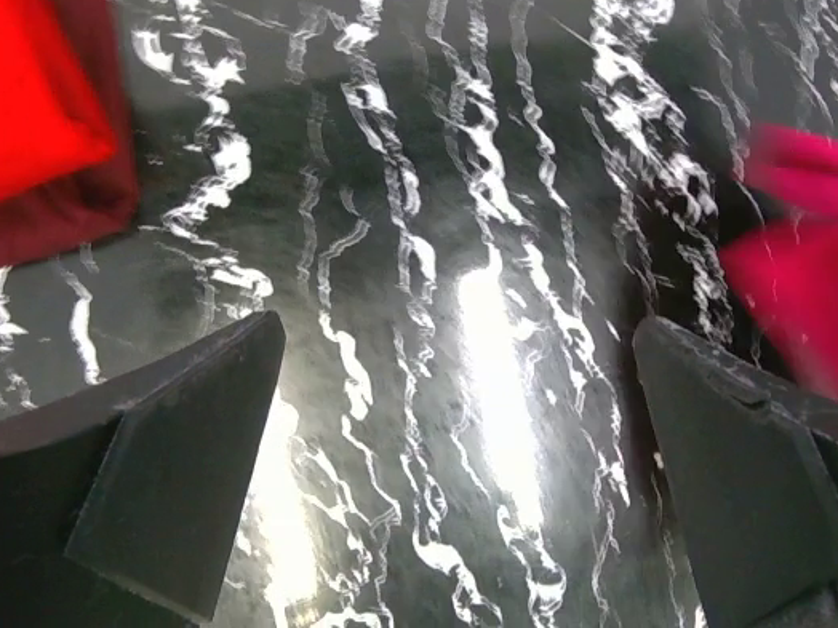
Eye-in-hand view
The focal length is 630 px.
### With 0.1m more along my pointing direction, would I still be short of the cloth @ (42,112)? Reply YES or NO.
YES

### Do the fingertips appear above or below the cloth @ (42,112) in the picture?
below

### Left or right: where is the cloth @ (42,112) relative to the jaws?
left

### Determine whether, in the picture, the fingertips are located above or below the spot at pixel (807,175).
below

